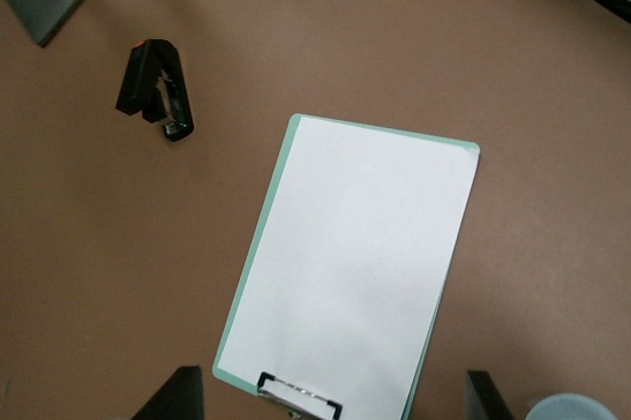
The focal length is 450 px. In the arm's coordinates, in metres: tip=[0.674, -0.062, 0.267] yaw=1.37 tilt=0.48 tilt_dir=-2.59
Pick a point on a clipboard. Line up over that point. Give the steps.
Clipboard: pixel (332, 316)
Going straight down, the gripper lands at: (452, 342)
Error right in the picture ≈ -0.119 m
Error up in the picture ≈ 0.027 m
Picture right, in the arm's axes = (cos(yaw), sin(yaw)) = (cos(1.37), sin(1.37)) = (0.199, 0.980)
Picture up, in the arm's axes = (-sin(yaw), cos(yaw)) = (-0.980, 0.199)
Move = error right × picture right + error up × picture up = -0.119 × (0.199, 0.980) + 0.027 × (-0.980, 0.199) = (-0.050, -0.111) m
Target = tip + move = (0.674, -0.062) + (-0.050, -0.111) = (0.624, -0.173) m
Length of the move = √((-0.050)² + (-0.111)²) = 0.122 m
Lined up before the move (within 0.02 m)? 0.122 ≥ 0.02, so no
